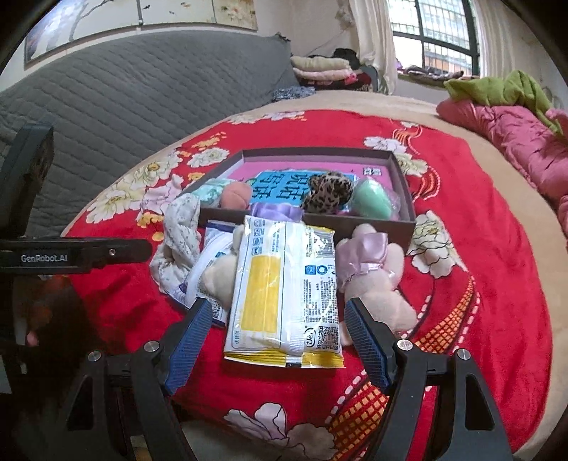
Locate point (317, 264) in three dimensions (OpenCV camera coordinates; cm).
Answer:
(2.7, 1.5, 15.6)

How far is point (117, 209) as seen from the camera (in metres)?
0.340

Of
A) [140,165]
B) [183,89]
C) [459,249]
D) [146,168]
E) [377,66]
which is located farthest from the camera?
[377,66]

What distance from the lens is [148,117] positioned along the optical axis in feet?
1.931

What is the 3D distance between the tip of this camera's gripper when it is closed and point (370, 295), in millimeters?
64

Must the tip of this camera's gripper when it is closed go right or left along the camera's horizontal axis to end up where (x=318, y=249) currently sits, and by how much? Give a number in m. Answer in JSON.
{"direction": "right", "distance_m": 0.028}

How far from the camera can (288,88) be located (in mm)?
1318

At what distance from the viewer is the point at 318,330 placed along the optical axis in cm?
12.7

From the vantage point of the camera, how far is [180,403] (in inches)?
5.27

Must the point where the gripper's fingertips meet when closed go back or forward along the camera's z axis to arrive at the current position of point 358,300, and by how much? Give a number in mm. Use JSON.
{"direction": "back", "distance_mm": 21}

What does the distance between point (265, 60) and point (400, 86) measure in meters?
1.850

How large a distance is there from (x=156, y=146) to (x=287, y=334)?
2.643 feet

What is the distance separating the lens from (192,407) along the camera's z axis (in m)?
0.132

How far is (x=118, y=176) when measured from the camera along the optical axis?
540 millimetres

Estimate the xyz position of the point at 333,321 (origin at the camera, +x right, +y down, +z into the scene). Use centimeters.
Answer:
(3.4, 5.0, 13.2)

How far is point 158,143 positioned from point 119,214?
47.3 cm

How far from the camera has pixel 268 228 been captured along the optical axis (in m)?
0.170

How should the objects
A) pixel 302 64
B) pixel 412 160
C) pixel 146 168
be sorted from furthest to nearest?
pixel 302 64
pixel 146 168
pixel 412 160

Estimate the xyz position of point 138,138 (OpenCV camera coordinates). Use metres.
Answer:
(-0.489, -0.361, 0.578)

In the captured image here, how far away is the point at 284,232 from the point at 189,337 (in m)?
0.106

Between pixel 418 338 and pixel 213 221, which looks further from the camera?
pixel 213 221

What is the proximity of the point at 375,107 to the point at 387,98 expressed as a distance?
520mm

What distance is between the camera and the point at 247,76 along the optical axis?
39.54 inches

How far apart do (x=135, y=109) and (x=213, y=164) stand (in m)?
0.474

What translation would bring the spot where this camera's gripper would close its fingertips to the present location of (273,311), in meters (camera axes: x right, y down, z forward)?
(-0.006, 0.007, 0.006)

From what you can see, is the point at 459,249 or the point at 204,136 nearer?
the point at 459,249
